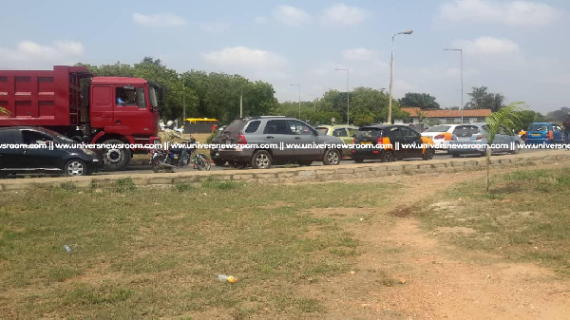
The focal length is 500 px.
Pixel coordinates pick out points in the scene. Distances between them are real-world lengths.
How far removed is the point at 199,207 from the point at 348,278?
4.47 metres

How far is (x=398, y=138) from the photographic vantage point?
18891mm

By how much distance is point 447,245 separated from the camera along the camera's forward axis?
6.45 m

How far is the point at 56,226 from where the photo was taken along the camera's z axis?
24.5ft

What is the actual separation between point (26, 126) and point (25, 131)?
0.40m

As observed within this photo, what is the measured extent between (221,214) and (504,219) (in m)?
4.52

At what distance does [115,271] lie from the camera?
5.50 meters

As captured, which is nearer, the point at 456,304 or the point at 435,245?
the point at 456,304

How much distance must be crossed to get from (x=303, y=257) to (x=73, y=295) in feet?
8.35

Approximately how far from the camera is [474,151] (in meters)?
21.7

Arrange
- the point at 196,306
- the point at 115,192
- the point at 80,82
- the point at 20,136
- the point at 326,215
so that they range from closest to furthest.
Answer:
the point at 196,306 → the point at 326,215 → the point at 115,192 → the point at 20,136 → the point at 80,82

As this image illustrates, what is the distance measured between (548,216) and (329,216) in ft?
11.0

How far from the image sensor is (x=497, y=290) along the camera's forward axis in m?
4.83

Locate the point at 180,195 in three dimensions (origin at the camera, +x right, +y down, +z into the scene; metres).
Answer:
(-2.19, 0.73, 10.45)

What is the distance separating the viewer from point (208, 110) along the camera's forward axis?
218 feet

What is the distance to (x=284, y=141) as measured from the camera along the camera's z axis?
15.6m

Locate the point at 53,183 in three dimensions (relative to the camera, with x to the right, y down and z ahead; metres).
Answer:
(-4.88, 0.50, 10.57)

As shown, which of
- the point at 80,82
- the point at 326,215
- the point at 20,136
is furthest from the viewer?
the point at 80,82

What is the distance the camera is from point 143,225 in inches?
301

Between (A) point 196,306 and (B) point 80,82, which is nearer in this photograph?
(A) point 196,306

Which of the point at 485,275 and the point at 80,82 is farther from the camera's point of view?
the point at 80,82

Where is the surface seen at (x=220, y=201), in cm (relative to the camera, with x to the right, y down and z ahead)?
(-125, 81, 976)

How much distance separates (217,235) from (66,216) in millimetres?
2739
